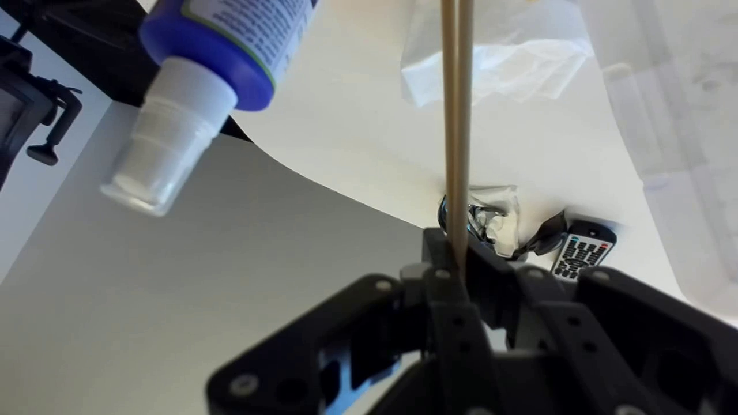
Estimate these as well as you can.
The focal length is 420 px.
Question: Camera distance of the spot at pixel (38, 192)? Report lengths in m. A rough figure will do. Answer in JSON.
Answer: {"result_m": 2.8}

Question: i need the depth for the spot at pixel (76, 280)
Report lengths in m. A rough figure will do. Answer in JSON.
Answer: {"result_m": 2.8}

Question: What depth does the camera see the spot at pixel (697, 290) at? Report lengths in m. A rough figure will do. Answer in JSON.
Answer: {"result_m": 0.2}

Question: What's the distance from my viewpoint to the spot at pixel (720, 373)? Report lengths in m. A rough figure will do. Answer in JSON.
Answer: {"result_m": 0.1}

